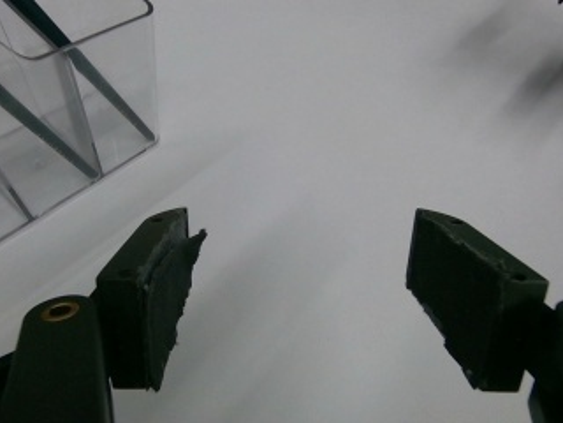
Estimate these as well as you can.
Question: Compared with pixel (387, 267), is pixel (129, 404) closer to the camera? Answer yes or no.
Answer: Yes

Question: The holder at (0, 166) or pixel (159, 64), which one's closer?
Answer: The holder at (0, 166)

Question: depth from camera for pixel (530, 304)
I need it in metres. No need to be exact.
Answer: 0.07 metres

Question: which is deeper the sticks at (83, 67) or pixel (243, 307)
Answer: Pixel (243, 307)

Question: Guess how far pixel (178, 192) is from the lens. I need it in metres. No need to be exact.
Answer: 0.22 metres

Question: Estimate how far from the lens pixel (500, 208) is. I need it in metres. No need to be exact.
Answer: 0.27 metres

Question: How far does the sticks at (83, 67) sit from the holder at (0, 166)? I need it in metres. No need to be exact.
Answer: 0.05 metres

